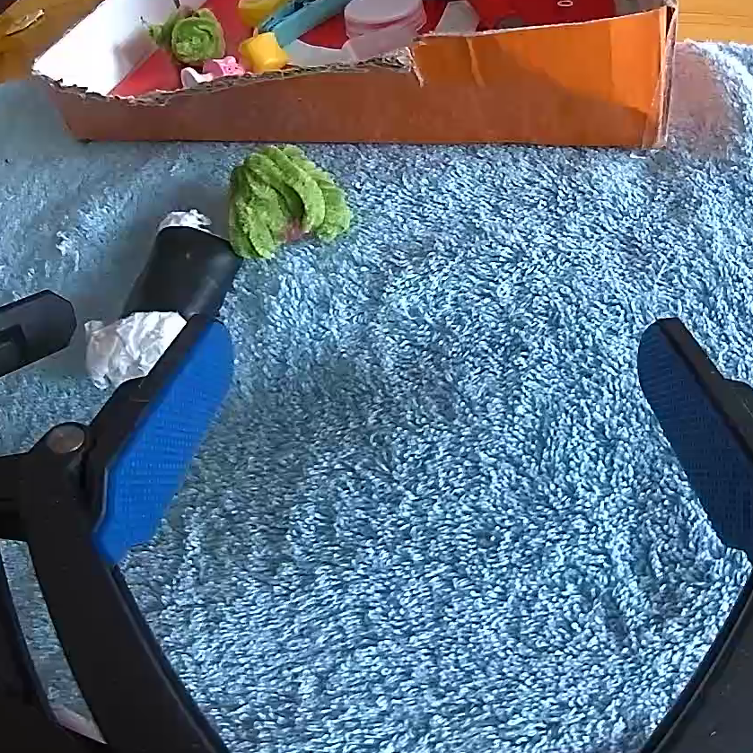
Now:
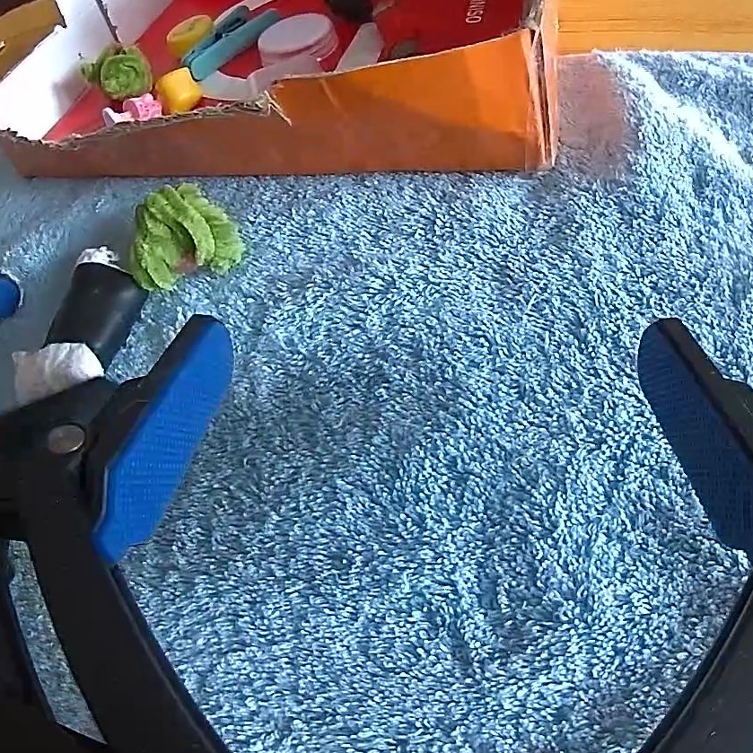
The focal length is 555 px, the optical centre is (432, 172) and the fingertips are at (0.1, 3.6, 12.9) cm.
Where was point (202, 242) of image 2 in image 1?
[313, 207]
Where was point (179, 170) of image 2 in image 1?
[265, 135]
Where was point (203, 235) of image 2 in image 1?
[314, 199]
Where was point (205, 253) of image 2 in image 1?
[314, 219]
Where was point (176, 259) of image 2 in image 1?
[281, 225]
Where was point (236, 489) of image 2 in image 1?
[362, 469]
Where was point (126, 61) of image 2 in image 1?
[200, 24]
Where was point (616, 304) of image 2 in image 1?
[738, 275]
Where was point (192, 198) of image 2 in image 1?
[299, 160]
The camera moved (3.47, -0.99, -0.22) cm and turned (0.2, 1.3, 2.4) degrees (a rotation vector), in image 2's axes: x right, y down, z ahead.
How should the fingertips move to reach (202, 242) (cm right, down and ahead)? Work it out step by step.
In image 1: (313, 207)
Lens distortion: too large to triangulate
Estimated depth ≈ 16.6 cm
Right of the camera ≈ -7.3 cm
Down from the camera ≈ 2.2 cm
From the fingertips = (right, down, depth) - fingertips = (-7.3, 2.2, 16.6) - (0.1, 3.6, 12.9) = (-7.4, -1.4, 3.7) cm
Between the fingers? no
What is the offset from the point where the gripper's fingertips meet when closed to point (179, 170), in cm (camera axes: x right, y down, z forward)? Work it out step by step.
In image 1: (265, 135)
Lens distortion: too large to triangulate
Estimated depth ≈ 20.7 cm
Right of the camera ≈ -10.1 cm
Down from the camera ≈ -0.1 cm
From the fingertips = (right, down, depth) - fingertips = (-10.1, -0.1, 20.7) - (0.1, 3.6, 12.9) = (-10.2, -3.7, 7.8) cm
Between the fingers? no
